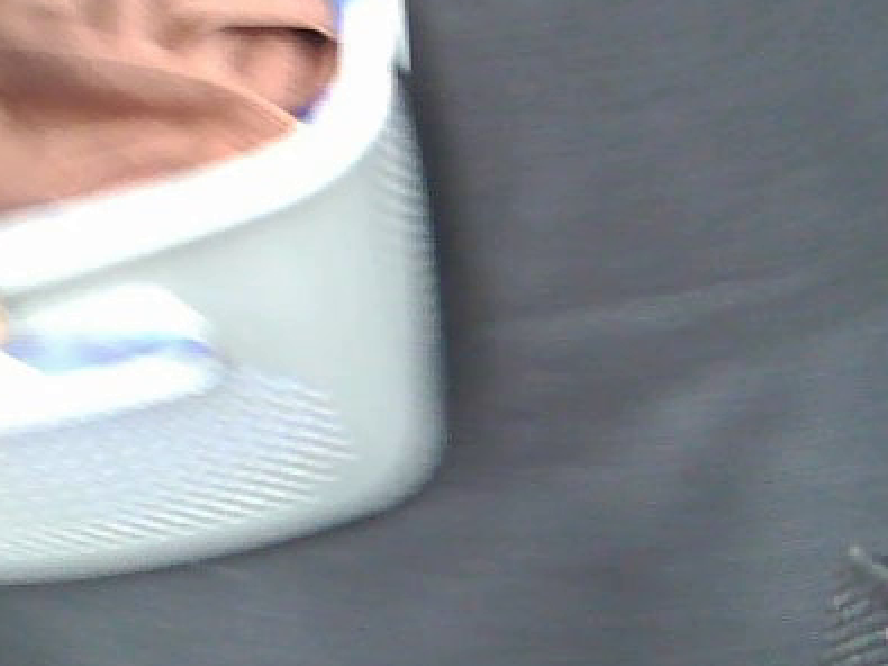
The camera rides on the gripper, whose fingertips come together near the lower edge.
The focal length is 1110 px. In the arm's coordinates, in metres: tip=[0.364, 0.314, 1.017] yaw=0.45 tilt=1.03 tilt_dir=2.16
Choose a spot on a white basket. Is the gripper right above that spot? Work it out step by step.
White basket: at (230, 372)
Going straight down, the gripper lands: below the picture
Error right in the picture ≈ -0.081 m
Error up in the picture ≈ 0.159 m
Picture right, in the arm's axes = (cos(yaw), sin(yaw)) = (cos(0.45), sin(0.45)) = (0.900, 0.435)
Picture up, in the arm's axes = (-sin(yaw), cos(yaw)) = (-0.435, 0.900)
Move = error right × picture right + error up × picture up = -0.081 × (0.900, 0.435) + 0.159 × (-0.435, 0.900) = (-0.142, 0.108) m
Target = tip + move = (0.364, 0.314) + (-0.142, 0.108) = (0.222, 0.422) m
Distance to move = √((-0.142)² + 0.108²) = 0.178 m
Lined up (within 0.02 m)? 0.178 ≥ 0.02, so no
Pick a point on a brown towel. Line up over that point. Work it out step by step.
Brown towel: at (95, 32)
Going straight down, the gripper lands: below the picture
Error right in the picture ≈ -0.168 m
Error up in the picture ≈ 0.374 m
Picture right, in the arm's axes = (cos(yaw), sin(yaw)) = (cos(0.45), sin(0.45)) = (0.900, 0.435)
Picture up, in the arm's axes = (-sin(yaw), cos(yaw)) = (-0.435, 0.900)
Move = error right × picture right + error up × picture up = -0.168 × (0.900, 0.435) + 0.374 × (-0.435, 0.900) = (-0.314, 0.264) m
Target = tip + move = (0.364, 0.314) + (-0.314, 0.264) = (0.050, 0.578) m
Distance to move = √((-0.314)² + 0.264²) = 0.410 m
Lined up already (within 0.02 m)? 0.410 ≥ 0.02, so no
